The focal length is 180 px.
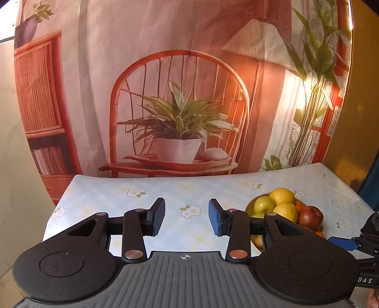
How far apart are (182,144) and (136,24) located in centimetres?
35.9

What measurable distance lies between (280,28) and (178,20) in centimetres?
29.6

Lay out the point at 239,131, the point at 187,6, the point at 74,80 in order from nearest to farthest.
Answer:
the point at 187,6 → the point at 74,80 → the point at 239,131

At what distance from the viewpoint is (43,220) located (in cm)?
67.5

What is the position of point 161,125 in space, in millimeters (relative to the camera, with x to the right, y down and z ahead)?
(-67, -94, 479)

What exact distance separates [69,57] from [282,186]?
2.195 ft

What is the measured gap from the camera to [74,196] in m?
0.363

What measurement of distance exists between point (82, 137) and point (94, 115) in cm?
7.8

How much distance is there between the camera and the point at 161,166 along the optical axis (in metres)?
0.547

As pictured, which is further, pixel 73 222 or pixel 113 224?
pixel 73 222

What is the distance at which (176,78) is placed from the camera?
414mm

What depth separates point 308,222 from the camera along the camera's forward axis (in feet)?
0.872

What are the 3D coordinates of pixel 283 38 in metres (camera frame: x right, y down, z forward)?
(0.286, -0.354, 0.373)

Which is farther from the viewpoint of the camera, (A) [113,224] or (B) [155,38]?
(B) [155,38]

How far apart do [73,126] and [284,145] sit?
0.715 meters

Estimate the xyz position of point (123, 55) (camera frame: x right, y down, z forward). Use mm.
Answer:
(-150, -252, 360)

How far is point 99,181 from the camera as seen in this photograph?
0.427m

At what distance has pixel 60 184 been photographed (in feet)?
1.678

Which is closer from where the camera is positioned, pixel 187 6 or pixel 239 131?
pixel 187 6

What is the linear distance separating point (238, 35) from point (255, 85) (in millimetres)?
155

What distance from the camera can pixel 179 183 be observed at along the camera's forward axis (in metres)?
0.441

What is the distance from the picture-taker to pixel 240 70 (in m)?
0.422

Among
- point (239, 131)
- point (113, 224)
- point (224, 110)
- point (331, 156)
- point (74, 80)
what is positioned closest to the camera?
point (113, 224)
